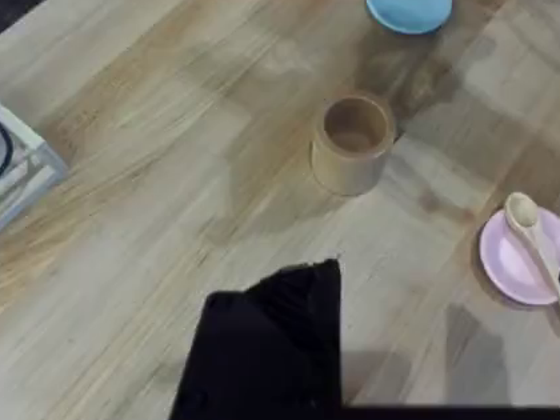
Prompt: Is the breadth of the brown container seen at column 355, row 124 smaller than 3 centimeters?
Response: No

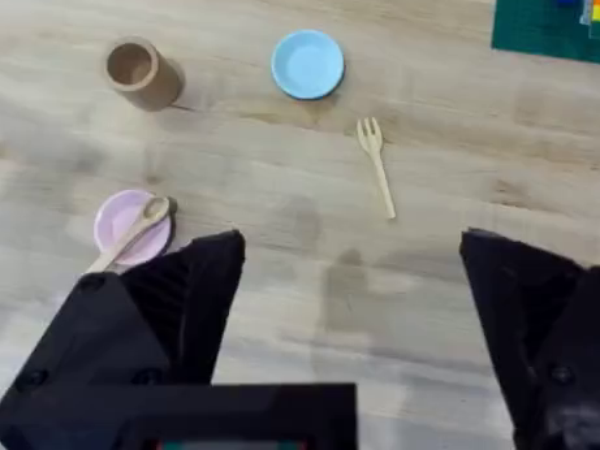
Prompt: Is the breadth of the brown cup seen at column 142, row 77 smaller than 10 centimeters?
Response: Yes

